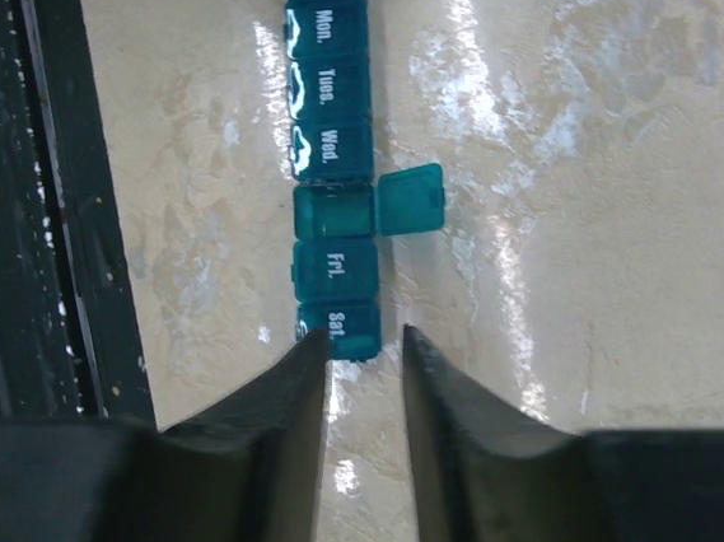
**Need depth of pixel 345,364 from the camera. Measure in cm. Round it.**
26 centimeters

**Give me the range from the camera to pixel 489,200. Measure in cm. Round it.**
25 centimeters

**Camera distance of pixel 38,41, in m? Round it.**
0.29 meters

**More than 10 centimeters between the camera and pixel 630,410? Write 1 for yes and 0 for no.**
1

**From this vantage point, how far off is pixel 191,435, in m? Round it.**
0.07 meters

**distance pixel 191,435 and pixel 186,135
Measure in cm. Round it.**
24 centimeters

